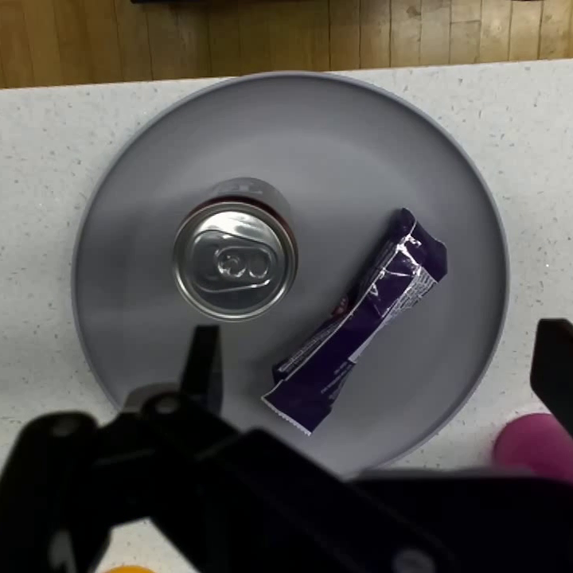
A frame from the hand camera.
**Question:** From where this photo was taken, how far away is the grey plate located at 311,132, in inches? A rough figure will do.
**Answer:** 13 inches or so.

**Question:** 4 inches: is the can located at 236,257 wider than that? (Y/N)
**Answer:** N

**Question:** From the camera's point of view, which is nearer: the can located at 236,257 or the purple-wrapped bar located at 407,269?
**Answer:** The can is nearer the lens.

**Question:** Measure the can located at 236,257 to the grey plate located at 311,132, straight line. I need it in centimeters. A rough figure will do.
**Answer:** Best guess: 12 centimeters.

